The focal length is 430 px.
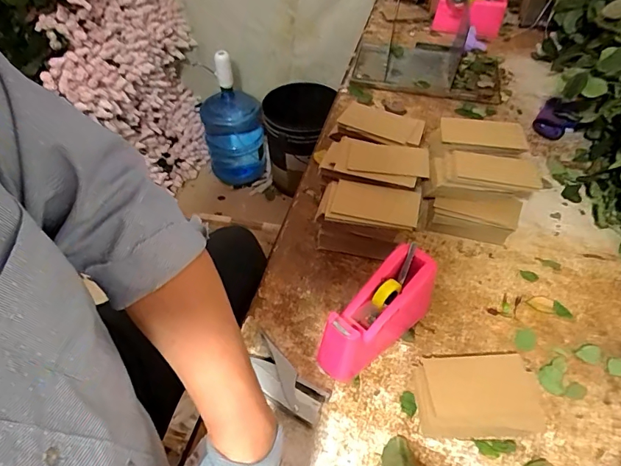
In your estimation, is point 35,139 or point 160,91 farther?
point 160,91

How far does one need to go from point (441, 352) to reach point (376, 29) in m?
1.053

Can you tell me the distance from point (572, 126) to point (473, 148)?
0.353 m

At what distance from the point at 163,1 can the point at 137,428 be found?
5.738 feet

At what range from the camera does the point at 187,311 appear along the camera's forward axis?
342 millimetres

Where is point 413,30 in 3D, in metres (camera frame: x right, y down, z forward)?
(0.319, -0.625, 1.331)

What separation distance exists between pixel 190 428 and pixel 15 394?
0.393 m

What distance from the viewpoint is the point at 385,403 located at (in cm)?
59.6

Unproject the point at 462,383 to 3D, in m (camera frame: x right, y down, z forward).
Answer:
(0.209, 0.207, 0.591)

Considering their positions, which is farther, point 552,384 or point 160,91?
point 160,91

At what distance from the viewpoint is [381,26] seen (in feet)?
4.312

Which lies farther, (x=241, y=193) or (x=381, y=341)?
(x=241, y=193)

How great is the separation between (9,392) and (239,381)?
158 mm

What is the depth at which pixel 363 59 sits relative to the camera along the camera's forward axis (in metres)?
1.215

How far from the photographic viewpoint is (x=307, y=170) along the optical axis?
929 millimetres

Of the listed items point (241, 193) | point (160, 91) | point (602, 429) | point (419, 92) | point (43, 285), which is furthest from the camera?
point (241, 193)

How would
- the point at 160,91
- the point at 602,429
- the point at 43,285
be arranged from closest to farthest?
the point at 43,285, the point at 602,429, the point at 160,91

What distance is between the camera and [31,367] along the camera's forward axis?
0.243 meters

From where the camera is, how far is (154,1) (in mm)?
1589

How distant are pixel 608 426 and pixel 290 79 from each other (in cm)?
167.7

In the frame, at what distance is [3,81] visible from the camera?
264mm

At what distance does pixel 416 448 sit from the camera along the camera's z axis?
21.92 inches

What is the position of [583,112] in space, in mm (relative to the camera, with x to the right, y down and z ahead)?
(617, -272, 973)
